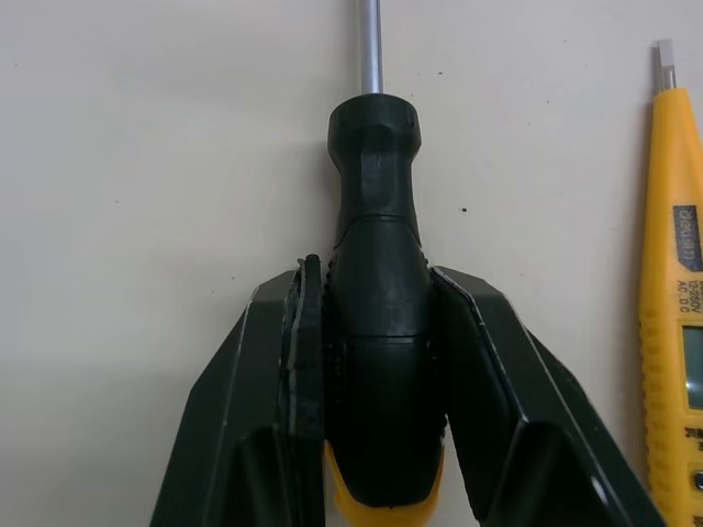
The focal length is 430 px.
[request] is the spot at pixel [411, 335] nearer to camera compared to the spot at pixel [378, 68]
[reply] yep
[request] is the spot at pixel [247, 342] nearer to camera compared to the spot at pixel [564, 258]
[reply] yep
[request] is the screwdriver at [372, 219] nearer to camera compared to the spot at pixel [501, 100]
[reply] yep
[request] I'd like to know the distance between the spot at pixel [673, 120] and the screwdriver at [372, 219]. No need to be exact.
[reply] 83 mm
